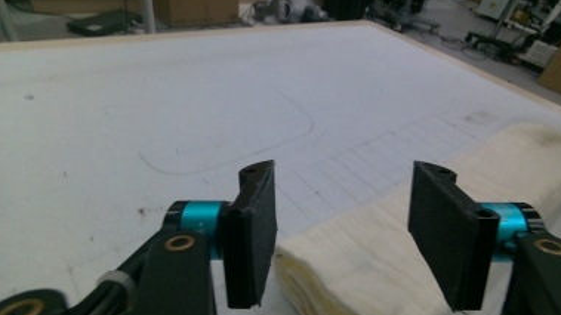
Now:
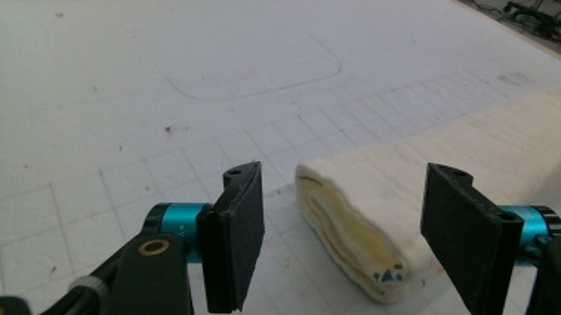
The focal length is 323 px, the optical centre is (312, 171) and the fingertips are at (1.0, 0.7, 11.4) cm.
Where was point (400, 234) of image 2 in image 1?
out of view
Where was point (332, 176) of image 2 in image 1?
[307, 257]
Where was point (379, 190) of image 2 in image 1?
[355, 263]
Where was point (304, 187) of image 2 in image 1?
[281, 264]
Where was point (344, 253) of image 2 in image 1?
out of view
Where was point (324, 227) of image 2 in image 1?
[304, 305]
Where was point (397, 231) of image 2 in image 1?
[374, 314]
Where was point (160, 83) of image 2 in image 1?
[133, 161]
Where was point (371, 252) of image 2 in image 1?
out of view
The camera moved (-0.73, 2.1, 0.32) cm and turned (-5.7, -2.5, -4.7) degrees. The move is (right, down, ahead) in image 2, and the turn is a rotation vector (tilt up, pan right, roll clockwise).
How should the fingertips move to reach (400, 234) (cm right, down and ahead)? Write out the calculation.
In image 1: out of view, so can't triangulate
Depth ≈ 12.1 cm
Right of the camera = (x - centre x) * depth / focal length = (400 - 312) * 12.1 / 323 = 3.3 cm
Down from the camera = (y - centre y) * depth / focal length = (234 - 171) * 12.1 / 323 = 2.4 cm
Offset = (right, down, depth) - fingertips = (3.3, 2.4, 12.1) - (1.0, 0.7, 11.4) = (2.3, 1.7, 0.7) cm
If I closed now, would that point be between the fingertips? maybe
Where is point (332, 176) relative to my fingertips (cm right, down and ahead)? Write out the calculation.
In image 1: (307, 257)
Lens distortion: small
With the camera's turn undone = (307, 257) rotated by (5.7, 2.5, 4.7) degrees = (315, 223)
Parallax in y = 223 - 176 = 47 px
Pixels from centre = 223 - 171 = 52 px
Depth = (focal length * move down - pixels from centre * move ahead) / parallax = (323 * 2.1 - 52 * 0.32) / 47 = (678.3 - 16.64) / 47 = 661.66 / 47 = 14.1 cm
Right of the camera = (x - centre x) * depth / focal length = (332 - 312) * 14.1 / 323 = 0.9 cm
Down from the camera = (y - centre y) * depth / focal length = (176 - 171) * 14.1 / 323 = 0.2 cm
Offset = (right, down, depth) - fingertips = (0.9, 0.2, 14.1) - (1.0, 0.7, 11.4) = (-0.1, -0.5, 2.7) cm
If I closed now, would that point be between the fingertips? no
